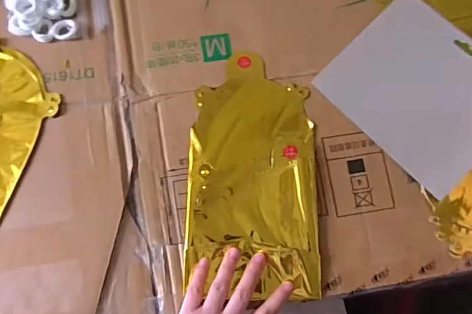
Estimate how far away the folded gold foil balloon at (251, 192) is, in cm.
45.2
